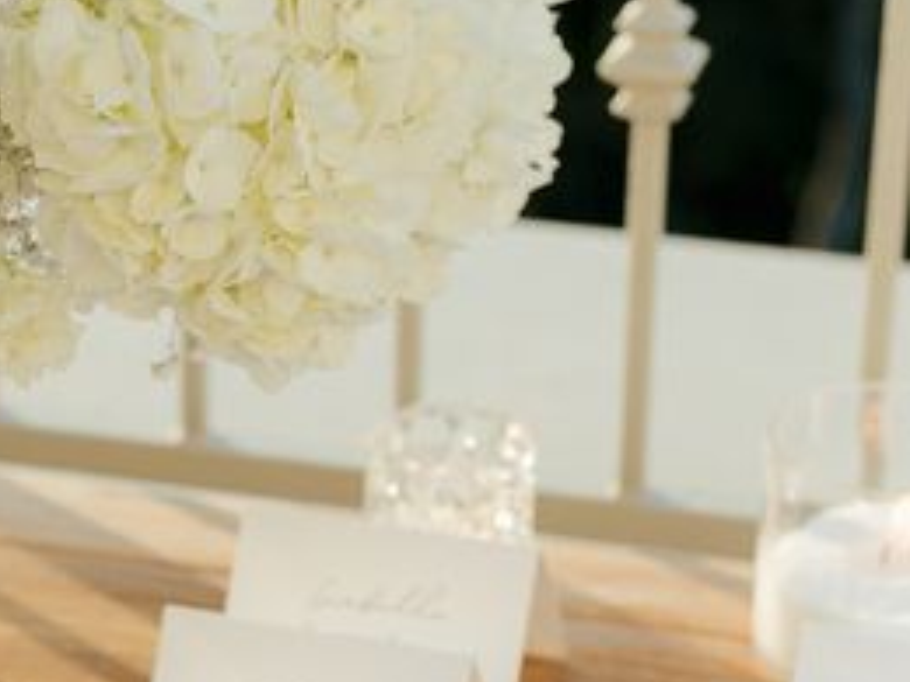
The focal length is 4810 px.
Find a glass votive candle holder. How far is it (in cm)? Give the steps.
Position in the image: (453, 473)
Endpoints: (369, 456), (533, 487)
Span in pixels = sqrt((533 - 369)^2 + (487 - 456)^2) = 167 px
Physical span: about 5.5 cm
Depth = focal length * physical span / span in pixels = 4810 * 5.5 / 167 = 158.4 cm
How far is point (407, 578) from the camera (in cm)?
147.7
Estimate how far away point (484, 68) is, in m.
1.28
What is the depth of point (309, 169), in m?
1.27
